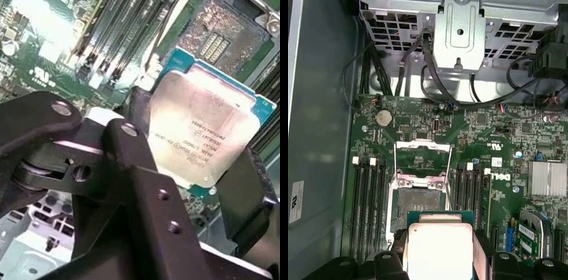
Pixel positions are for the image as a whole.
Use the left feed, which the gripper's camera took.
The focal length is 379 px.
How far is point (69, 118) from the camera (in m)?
0.11
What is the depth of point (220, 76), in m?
0.14
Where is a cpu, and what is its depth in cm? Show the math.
Location: (211, 120)
Edge pixels: (150, 97), (240, 152)
Apparent size = √((240 - 150)² + (152 - 97)²) = 105 px
Real size ≈ 4.3 cm
Depth = focal length × real size / apparent size = 379 × 4.3 / 105 = 15.5 cm
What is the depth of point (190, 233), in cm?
8.3
